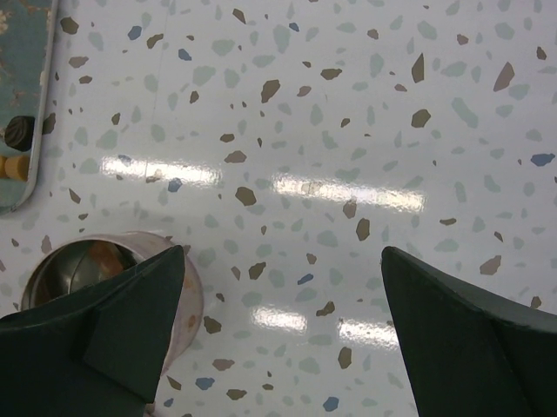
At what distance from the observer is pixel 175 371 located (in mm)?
329

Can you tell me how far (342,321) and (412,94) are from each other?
0.22m

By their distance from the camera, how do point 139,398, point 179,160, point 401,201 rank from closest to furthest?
point 139,398 → point 401,201 → point 179,160

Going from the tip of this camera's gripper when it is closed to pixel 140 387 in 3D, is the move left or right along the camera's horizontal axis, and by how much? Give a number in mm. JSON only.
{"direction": "left", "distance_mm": 43}

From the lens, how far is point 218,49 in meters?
0.33

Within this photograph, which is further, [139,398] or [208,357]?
[208,357]

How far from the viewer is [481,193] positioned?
0.986ft

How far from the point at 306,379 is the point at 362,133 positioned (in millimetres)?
233

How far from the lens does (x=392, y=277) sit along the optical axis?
0.14m

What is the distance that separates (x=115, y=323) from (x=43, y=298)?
26.3 centimetres

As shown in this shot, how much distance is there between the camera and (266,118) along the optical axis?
320 millimetres

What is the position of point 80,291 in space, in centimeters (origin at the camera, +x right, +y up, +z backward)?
(-5.7, -2.2, -9.4)

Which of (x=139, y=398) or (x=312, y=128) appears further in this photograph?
(x=312, y=128)

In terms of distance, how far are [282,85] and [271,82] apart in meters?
0.01

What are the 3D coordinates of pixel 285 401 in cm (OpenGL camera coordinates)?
(0.0, -17.6, -31.8)

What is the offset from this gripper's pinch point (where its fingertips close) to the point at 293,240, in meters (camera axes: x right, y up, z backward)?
(0.009, -0.006, -0.168)

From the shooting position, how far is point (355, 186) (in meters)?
0.31

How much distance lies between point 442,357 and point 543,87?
1.022 feet

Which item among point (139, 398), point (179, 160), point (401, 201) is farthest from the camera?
point (179, 160)

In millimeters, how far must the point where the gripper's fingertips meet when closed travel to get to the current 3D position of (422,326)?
64

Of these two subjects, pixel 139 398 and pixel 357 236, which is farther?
pixel 357 236

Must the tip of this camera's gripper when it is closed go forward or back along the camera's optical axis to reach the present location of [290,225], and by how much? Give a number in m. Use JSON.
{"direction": "forward", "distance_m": 0.169}

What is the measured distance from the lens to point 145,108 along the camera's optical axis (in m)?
0.33

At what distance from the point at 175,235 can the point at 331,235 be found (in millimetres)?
149

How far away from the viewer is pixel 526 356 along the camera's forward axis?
0.06 m

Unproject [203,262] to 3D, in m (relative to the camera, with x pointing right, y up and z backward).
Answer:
(-0.078, -0.047, -0.326)

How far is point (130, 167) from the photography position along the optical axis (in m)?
0.33
